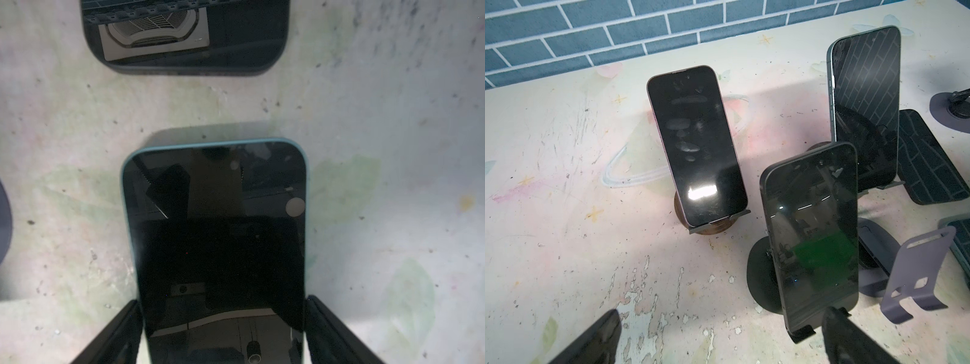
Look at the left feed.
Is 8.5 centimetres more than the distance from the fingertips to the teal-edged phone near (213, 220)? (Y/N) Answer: Y
